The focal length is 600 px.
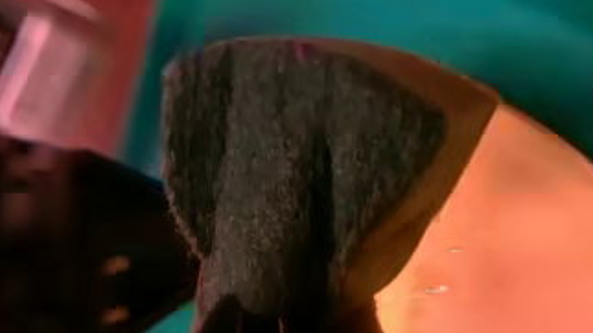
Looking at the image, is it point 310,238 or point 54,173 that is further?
point 54,173

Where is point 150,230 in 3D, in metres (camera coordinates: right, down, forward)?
(-0.053, 0.023, 0.215)

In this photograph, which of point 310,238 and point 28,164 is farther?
point 28,164

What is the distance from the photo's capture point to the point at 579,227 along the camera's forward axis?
0.16m

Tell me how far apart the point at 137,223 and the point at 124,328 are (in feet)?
0.13

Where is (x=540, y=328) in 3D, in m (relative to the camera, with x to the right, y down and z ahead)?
(0.066, 0.044, 0.171)

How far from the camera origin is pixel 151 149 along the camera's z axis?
12.85 inches

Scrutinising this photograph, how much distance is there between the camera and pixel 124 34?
361 millimetres

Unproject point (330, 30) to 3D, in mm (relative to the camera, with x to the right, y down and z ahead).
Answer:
(13, -52, 227)

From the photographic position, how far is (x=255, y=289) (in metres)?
0.08

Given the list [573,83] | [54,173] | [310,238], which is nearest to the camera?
[310,238]

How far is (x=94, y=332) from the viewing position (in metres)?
0.21

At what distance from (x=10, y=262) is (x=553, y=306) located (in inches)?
6.31

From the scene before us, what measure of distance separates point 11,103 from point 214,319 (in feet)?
0.41

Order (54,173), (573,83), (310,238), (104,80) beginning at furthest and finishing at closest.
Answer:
(104,80)
(54,173)
(573,83)
(310,238)

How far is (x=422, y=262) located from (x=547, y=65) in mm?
72

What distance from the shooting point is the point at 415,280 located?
20.0 cm

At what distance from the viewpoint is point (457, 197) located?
187 millimetres

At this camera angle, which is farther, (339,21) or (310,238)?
(339,21)

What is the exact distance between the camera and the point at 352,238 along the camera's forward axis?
0.264 ft

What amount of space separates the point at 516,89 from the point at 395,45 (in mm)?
46

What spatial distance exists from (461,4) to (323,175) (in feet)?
0.40

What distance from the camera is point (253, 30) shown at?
26.2 centimetres
